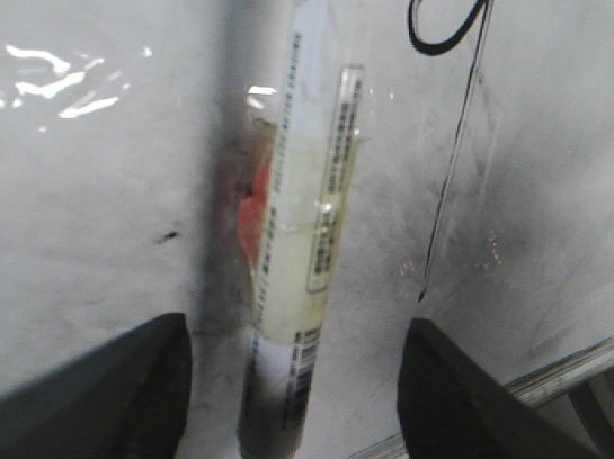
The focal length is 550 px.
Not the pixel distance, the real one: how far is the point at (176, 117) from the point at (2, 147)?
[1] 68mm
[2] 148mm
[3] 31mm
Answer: 3
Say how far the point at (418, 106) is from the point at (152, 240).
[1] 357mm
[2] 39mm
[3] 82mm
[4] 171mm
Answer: 3
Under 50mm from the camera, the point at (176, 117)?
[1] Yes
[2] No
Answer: 2
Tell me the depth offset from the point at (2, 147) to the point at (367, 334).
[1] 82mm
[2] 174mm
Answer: 1
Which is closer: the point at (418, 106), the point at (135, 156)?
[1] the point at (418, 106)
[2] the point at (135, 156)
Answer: 2
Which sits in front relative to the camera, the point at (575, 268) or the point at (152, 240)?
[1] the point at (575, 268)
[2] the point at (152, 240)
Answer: 2
